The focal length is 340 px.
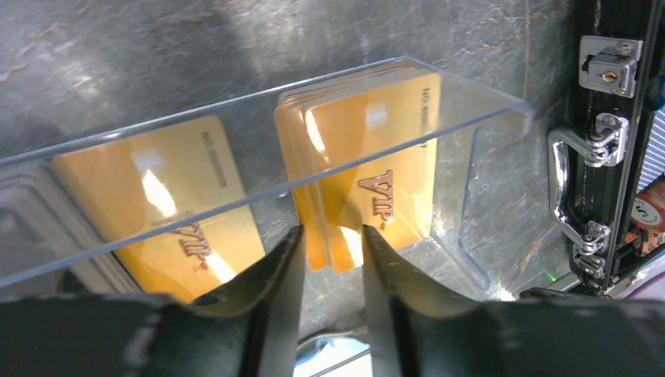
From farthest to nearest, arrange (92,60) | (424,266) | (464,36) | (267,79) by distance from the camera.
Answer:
(424,266), (464,36), (267,79), (92,60)

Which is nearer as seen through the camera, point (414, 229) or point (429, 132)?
point (429, 132)

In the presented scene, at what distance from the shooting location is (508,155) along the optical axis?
20.4 cm

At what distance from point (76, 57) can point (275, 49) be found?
0.06 m

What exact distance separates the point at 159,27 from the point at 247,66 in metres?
0.03

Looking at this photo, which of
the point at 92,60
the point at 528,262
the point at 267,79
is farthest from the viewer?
the point at 528,262

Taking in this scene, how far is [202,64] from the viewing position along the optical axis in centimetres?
11.6

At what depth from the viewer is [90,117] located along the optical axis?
112mm

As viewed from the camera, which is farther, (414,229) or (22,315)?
(414,229)

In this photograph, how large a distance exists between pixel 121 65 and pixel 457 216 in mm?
192

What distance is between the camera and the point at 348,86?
12.9 centimetres

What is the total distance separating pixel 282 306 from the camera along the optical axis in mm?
71

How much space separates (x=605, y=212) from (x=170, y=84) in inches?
10.17

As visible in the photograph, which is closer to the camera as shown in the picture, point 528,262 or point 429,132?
point 429,132

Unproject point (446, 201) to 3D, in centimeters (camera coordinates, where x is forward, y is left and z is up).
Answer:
(20.5, -6.9, -0.8)

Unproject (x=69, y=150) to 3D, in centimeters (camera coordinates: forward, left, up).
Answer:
(11.4, 8.8, 1.3)

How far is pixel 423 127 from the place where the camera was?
0.447 ft

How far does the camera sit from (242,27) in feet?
0.38

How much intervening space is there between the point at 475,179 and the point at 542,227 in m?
0.11

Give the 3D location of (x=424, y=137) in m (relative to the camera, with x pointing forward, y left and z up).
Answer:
(0.139, -0.038, 0.021)

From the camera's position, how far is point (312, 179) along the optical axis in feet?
0.42

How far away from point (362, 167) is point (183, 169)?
6.8 centimetres

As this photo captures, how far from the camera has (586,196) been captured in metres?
0.22
